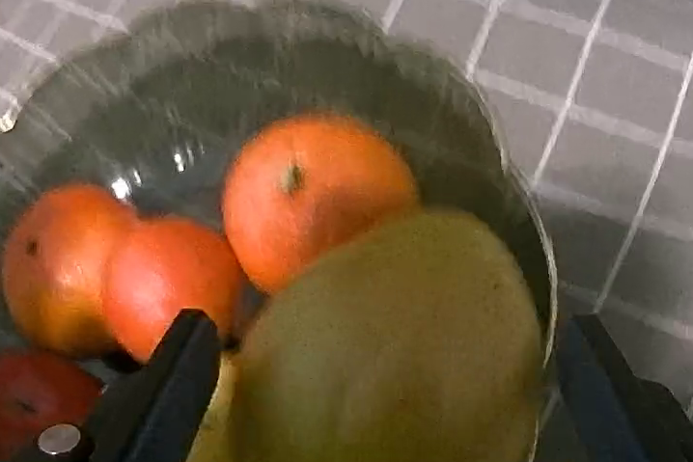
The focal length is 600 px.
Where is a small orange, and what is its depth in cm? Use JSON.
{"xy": [312, 181], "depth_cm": 17.1}
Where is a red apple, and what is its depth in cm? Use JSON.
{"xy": [12, 394], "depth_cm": 14.5}
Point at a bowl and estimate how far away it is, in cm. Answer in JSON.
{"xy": [151, 112], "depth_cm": 26.2}
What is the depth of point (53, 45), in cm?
29.8
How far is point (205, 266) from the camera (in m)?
0.171
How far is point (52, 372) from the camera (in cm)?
16.0
